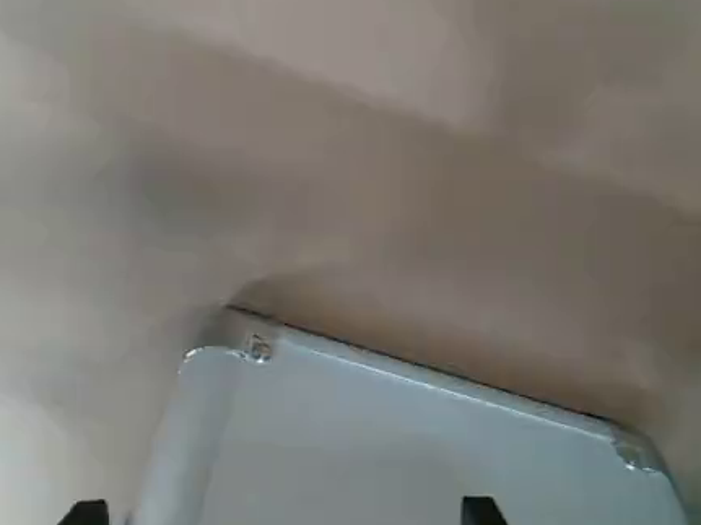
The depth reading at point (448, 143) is 16.1 centimeters.
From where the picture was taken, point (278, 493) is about 14.8 centimeters away.
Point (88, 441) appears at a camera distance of 24.2 centimeters.
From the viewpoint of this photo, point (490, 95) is 15.3 centimeters away.
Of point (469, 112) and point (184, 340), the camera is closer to point (469, 112).
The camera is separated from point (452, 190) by 16.9 centimeters.
